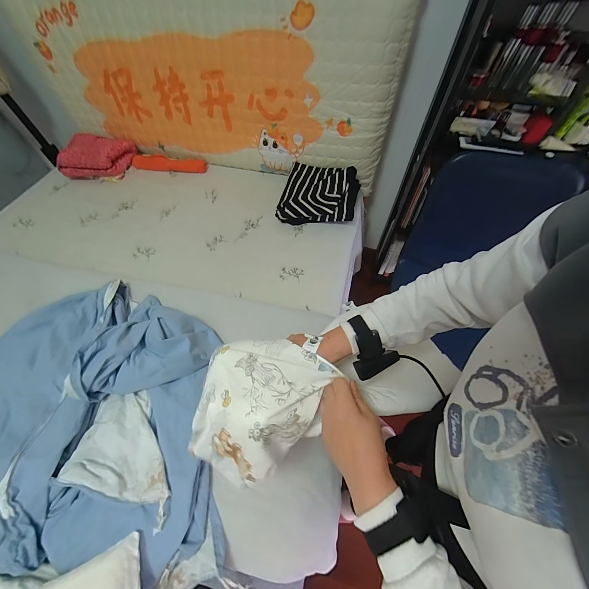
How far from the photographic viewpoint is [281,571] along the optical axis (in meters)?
0.531

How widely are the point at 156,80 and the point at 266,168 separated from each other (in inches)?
20.41

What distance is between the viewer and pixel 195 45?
0.881 meters

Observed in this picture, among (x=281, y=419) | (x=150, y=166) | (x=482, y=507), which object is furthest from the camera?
(x=150, y=166)

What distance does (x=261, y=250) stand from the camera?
38.22 inches

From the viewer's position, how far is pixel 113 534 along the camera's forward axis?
1.642 feet

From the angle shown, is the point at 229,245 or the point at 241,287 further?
the point at 229,245

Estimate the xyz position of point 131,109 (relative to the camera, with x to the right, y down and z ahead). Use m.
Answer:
(-0.712, -0.809, 1.131)

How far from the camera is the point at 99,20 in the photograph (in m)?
0.953

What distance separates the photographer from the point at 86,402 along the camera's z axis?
619 mm

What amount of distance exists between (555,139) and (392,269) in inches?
29.42

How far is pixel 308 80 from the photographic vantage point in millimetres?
851

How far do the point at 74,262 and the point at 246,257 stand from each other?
64.8 centimetres

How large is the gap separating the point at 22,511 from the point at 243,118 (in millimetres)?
1271

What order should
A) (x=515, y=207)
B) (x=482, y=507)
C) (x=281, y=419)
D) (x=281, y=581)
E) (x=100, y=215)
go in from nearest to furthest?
(x=482, y=507) < (x=281, y=419) < (x=281, y=581) < (x=515, y=207) < (x=100, y=215)

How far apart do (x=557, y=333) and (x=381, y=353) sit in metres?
0.245

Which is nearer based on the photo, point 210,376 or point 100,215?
point 210,376

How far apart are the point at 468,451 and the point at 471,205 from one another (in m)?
0.899

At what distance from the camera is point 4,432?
0.602 metres

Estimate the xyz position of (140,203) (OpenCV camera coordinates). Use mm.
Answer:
(-668, -394, 1127)

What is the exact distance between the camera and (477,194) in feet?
2.763

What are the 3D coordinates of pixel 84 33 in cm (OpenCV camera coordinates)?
(-80.7, -100.5, 99.0)
